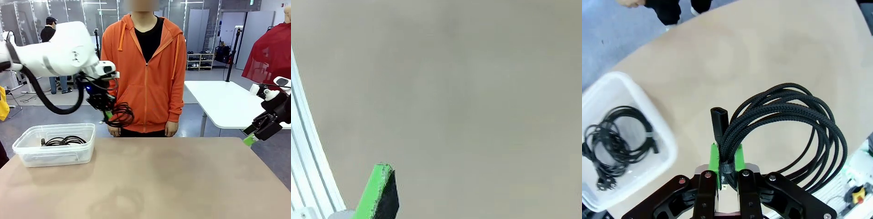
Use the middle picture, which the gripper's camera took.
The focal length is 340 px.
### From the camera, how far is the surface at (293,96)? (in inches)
Somewhere near 24.8 in.

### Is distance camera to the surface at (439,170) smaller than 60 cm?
yes

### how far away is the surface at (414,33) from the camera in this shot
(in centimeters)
Approximately 42.6 cm.

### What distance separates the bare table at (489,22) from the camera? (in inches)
Looks like 15.9 in.

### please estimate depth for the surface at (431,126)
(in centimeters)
Roughly 40.4 cm from the viewpoint.

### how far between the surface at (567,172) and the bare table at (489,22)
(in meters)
approx 0.201 m

